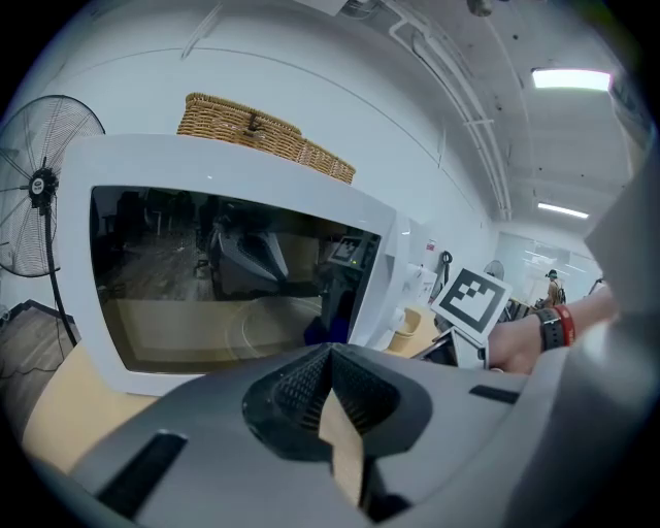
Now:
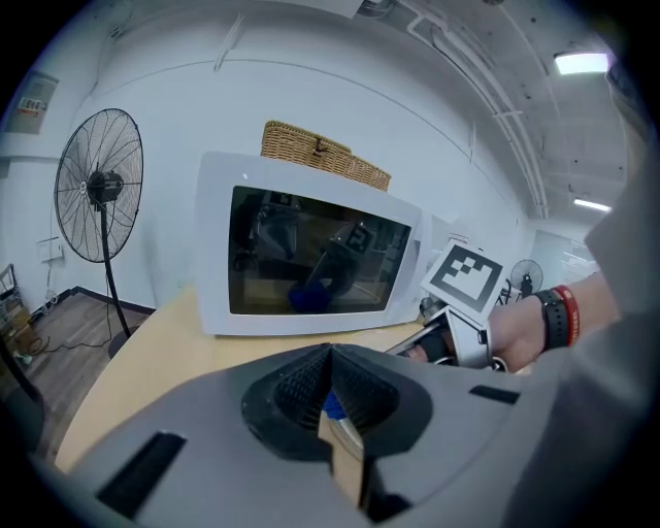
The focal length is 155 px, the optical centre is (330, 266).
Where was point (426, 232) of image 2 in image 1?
[402, 241]
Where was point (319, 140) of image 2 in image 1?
[254, 116]
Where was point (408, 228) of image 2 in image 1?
[378, 237]
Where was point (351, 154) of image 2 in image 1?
[300, 136]
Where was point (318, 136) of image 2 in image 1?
[252, 111]
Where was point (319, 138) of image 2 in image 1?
[254, 114]
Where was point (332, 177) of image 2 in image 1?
[239, 152]
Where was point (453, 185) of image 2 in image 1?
[421, 188]
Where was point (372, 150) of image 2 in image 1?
[340, 149]
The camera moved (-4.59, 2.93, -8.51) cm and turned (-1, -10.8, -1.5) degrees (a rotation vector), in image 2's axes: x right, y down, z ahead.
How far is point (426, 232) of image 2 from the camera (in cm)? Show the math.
Same point in image 1: (402, 241)
Lens distortion: too large to triangulate
Depth: about 24.7 cm
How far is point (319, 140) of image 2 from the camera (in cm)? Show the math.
Same point in image 1: (254, 116)
Lens distortion: too large to triangulate
Depth: about 24.5 cm
